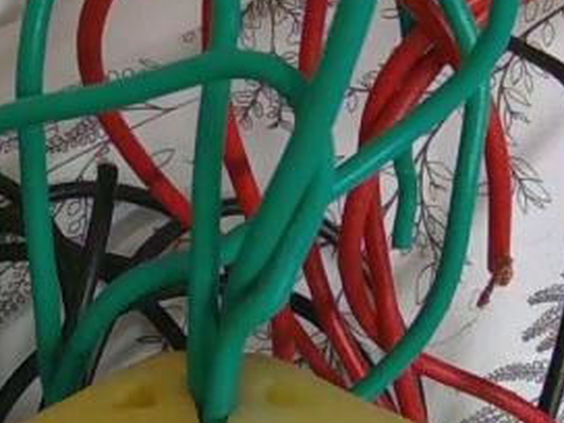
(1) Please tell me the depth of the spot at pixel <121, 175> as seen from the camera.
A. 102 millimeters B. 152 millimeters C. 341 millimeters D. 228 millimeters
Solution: B
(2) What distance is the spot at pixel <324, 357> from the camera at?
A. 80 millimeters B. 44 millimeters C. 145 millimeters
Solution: C
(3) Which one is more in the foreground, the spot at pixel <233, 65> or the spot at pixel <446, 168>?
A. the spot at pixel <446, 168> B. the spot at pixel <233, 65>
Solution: B
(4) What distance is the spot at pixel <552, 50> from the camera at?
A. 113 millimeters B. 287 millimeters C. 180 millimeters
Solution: C
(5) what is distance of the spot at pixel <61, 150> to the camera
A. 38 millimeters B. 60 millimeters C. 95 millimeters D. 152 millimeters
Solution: D
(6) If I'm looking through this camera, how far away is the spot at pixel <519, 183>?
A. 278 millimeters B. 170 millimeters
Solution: B
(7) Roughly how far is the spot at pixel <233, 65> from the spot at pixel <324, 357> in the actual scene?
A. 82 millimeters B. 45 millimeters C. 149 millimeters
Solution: A
